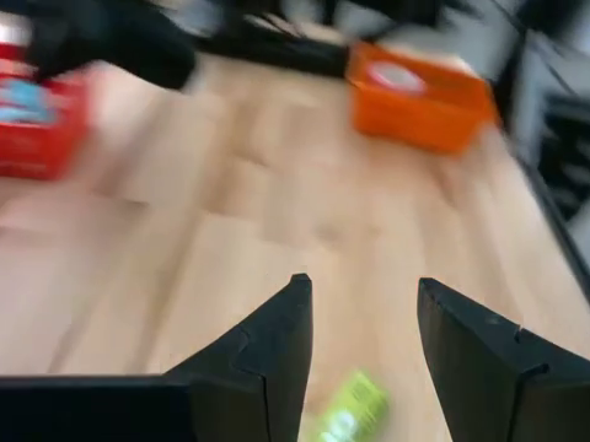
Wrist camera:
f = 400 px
Depth estimate for point <117, 200>, please. (Unit: cm) -> 31.8 cm
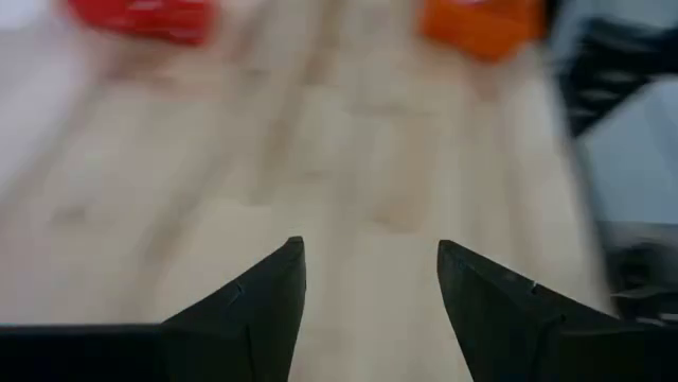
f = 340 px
Depth estimate for point <121, 241>, please. (Unit: cm) -> 24.5 cm
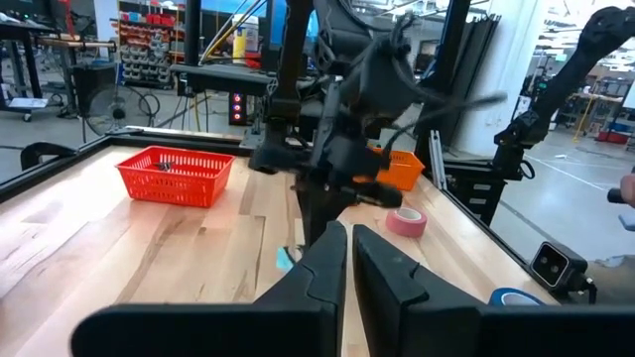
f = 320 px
Depth estimate for point <232, 277>, please. (Unit: cm) -> 38.0 cm
